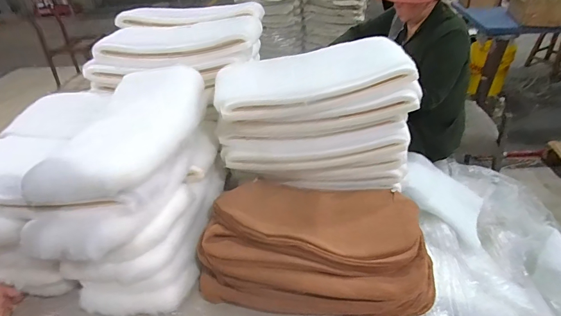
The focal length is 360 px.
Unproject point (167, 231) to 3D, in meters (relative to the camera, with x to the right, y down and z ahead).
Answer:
(-0.229, 0.149, 0.726)

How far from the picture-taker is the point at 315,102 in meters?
0.836

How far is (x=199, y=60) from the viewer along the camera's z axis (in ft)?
3.243

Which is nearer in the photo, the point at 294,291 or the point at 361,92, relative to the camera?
the point at 294,291

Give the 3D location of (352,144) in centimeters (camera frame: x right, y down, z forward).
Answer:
(17.5, -3.2, 87.7)

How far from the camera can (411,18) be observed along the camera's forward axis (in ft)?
4.754

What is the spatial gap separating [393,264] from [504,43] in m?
1.937

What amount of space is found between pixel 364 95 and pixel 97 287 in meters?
0.712

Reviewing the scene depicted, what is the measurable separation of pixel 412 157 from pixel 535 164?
3.760 ft

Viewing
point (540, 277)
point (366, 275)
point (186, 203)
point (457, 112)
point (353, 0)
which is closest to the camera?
point (366, 275)

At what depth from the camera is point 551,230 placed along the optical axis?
141.8 cm

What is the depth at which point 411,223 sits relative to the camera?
760mm

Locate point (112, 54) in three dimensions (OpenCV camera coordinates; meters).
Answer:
(-0.483, -0.295, 1.027)

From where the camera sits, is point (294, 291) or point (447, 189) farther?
point (447, 189)

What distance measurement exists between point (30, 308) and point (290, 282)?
589mm

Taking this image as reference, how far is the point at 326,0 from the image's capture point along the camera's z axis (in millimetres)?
2421

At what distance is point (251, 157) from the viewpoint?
90.7 centimetres

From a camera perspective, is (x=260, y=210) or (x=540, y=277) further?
(x=540, y=277)

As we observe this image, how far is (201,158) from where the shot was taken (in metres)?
0.905

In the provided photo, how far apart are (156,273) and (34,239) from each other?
0.736ft

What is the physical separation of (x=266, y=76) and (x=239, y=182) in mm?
336

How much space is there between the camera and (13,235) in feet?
2.231

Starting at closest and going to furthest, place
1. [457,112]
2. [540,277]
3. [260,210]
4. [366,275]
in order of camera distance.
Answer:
[366,275]
[260,210]
[540,277]
[457,112]
